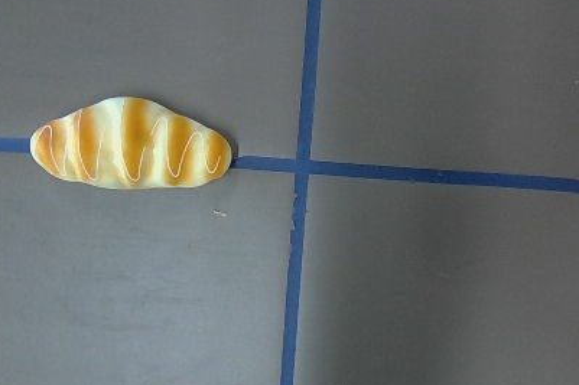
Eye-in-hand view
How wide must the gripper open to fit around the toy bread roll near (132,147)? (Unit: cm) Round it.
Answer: 6
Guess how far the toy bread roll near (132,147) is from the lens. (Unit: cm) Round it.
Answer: 41
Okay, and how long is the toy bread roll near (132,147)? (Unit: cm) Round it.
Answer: 12
